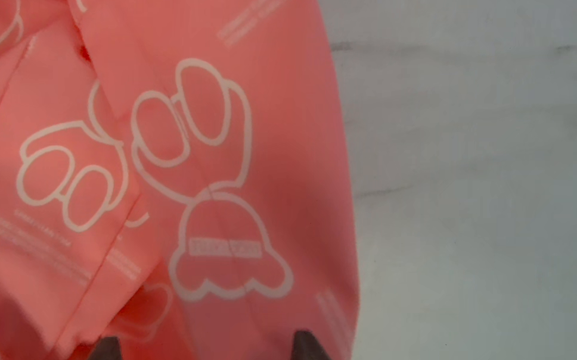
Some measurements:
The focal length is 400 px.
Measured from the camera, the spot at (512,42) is 10.0in away.
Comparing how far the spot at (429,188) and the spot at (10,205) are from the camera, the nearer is the spot at (10,205).
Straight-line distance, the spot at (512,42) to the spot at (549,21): 1.3in.
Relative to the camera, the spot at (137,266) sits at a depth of 5.6in.
